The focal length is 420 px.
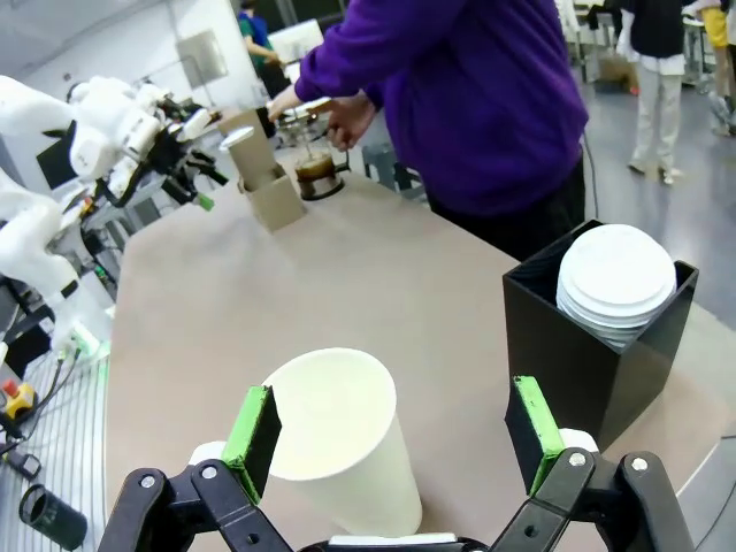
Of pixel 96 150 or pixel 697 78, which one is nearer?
pixel 96 150

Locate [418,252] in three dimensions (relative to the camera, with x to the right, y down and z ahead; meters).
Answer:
(0.073, -0.047, 0.600)

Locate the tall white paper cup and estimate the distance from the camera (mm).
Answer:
(342,439), 271 mm

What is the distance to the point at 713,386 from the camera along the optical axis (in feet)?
0.959

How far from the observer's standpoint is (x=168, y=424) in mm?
463

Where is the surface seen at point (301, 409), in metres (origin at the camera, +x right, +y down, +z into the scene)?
(-0.042, 0.080, 0.260)

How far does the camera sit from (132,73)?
4.761 metres

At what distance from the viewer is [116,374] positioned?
57.8 cm

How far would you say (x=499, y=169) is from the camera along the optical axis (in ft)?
1.893

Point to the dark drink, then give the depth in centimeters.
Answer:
(316, 169), 83.8 centimeters

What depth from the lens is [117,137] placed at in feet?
2.098

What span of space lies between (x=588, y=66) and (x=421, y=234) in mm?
5205

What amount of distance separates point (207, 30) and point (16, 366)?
17.172 ft

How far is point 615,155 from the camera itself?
8.410ft

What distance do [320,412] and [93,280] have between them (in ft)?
8.359

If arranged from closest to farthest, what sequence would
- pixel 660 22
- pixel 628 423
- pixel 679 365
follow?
1. pixel 628 423
2. pixel 679 365
3. pixel 660 22

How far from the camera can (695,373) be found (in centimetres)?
31.2

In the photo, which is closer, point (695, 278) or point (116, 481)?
point (695, 278)

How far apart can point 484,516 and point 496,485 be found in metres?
0.029
